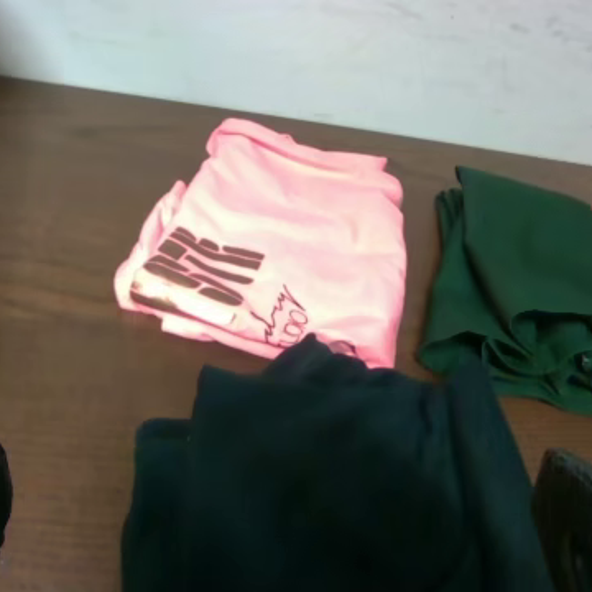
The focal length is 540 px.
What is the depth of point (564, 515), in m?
0.086
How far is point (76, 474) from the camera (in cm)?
24.6
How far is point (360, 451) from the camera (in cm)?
25.5
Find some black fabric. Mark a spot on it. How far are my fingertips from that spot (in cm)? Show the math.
Where the fingertips would meet: pixel (268, 489), depth: about 9.5 cm
Black fabric: pixel (334, 482), depth: about 24.2 cm
Ahead = object depth - fingertip depth = 24.2 - 9.5 = 14.7 cm
Right of the fingertips: about 3.0 cm
Down from the fingertips: about 5.1 cm
Straight-line distance = sqrt(ahead^2 + right^2 + down^2) = sqrt(14.7^2 + 3.0^2 + 5.1^2) = 15.8 cm
